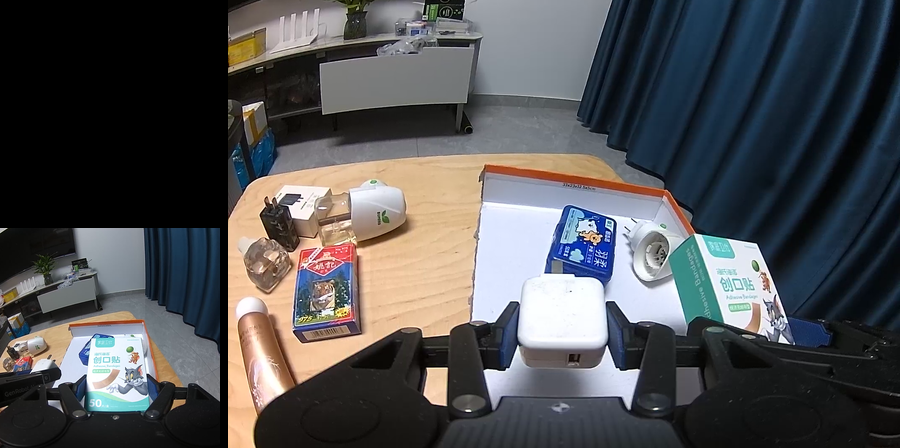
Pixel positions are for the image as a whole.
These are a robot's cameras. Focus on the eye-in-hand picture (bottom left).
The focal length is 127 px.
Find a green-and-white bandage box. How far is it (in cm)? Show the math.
Location: (117, 371)
Edge pixels: (87, 375), (145, 374)
Apparent size = √((145 − 87)² + (375 − 374)²) = 58 px
Real size ≈ 6.1 cm
Distance from the camera = focal length × real size / apparent size = 127 × 6.1 / 58 = 13.4 cm
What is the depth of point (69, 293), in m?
1.118
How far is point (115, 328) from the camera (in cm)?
36.1
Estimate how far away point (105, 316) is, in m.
0.487
